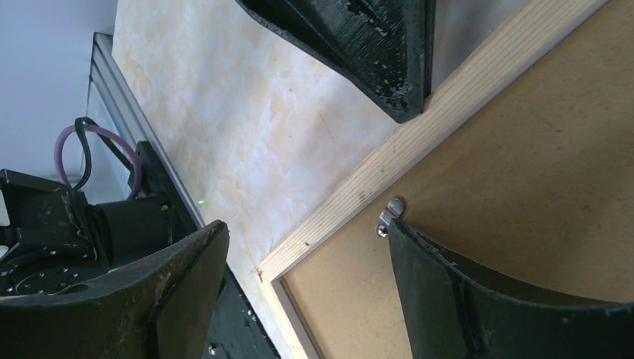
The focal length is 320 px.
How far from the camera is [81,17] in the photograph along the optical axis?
42.6cm

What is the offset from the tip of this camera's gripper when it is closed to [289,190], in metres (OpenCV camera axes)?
(-0.014, -0.015, 0.067)

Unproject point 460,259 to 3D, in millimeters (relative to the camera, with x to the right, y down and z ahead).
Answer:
(44, 24, 98)

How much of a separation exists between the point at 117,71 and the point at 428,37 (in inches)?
17.19

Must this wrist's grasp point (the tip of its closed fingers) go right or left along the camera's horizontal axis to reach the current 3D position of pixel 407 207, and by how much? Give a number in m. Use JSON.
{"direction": "right", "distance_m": 0.045}

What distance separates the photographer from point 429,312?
10.0cm

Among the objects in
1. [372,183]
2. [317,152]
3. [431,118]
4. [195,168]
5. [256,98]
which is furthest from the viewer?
[195,168]

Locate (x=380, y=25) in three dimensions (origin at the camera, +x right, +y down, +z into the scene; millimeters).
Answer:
(21, -51, 105)

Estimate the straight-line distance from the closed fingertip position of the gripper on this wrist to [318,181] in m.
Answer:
0.052

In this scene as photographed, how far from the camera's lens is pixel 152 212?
0.307 metres

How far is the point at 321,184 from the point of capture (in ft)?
0.642

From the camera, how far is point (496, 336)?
0.064 metres

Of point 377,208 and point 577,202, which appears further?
point 377,208

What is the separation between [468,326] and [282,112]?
6.58 inches

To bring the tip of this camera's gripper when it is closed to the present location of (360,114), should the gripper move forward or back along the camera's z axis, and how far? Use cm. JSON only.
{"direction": "forward", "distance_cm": 2.2}

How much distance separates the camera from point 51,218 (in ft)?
0.789

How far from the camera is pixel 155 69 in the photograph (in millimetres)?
334

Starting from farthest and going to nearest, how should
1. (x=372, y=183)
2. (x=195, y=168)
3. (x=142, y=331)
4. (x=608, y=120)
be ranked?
1. (x=195, y=168)
2. (x=372, y=183)
3. (x=608, y=120)
4. (x=142, y=331)

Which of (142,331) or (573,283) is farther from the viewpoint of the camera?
(573,283)

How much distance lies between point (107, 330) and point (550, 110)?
5.41 inches

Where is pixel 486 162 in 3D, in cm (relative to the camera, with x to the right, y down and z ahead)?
(6.4, -0.7, 12.2)

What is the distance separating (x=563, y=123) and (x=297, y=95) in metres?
0.137

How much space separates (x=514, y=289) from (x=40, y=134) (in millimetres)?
648

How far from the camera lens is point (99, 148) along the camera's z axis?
475mm

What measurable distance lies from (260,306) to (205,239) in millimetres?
158

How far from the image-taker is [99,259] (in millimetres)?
265
